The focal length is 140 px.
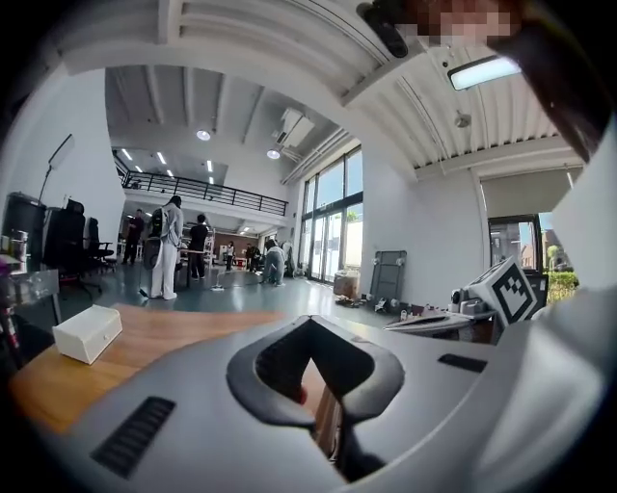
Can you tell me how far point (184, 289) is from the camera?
87.65 inches

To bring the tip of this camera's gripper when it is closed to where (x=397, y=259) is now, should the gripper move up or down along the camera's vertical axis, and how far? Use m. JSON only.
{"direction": "down", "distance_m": 0.236}

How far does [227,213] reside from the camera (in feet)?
17.981

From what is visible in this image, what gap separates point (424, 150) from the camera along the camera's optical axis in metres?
1.733

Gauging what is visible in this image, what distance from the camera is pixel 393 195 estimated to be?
106.88 inches

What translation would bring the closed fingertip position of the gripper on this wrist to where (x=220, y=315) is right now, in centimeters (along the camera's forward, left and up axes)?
(65.2, 54.5, -38.9)

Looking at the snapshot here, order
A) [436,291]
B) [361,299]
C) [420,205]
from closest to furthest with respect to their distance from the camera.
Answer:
[436,291] → [420,205] → [361,299]

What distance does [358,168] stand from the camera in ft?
13.273

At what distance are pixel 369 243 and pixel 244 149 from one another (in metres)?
6.773

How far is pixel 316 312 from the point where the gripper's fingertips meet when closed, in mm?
2442

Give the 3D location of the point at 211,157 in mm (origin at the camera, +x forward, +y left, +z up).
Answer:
(5192, 4262, 3840)

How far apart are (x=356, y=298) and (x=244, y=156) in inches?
286.32

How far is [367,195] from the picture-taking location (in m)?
3.302

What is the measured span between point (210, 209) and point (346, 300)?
19.151 ft

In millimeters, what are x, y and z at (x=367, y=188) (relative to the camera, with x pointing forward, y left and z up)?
(3317, -1483, 1377)

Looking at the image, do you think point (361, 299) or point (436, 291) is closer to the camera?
point (436, 291)

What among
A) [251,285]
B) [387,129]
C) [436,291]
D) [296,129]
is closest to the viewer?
[387,129]

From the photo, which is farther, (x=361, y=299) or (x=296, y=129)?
(x=296, y=129)

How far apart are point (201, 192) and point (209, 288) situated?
488.6cm

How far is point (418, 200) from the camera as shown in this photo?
2.260 metres

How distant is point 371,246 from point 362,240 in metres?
0.287

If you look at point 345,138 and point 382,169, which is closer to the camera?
point 382,169

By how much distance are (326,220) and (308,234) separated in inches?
46.13

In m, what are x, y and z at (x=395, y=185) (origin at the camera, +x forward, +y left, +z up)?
(2.687, -1.864, 1.241)

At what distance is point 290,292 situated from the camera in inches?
133.58

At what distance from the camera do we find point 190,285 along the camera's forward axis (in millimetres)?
2447

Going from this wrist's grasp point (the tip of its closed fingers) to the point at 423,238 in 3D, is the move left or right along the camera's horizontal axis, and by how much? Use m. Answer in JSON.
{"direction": "right", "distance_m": 2.016}
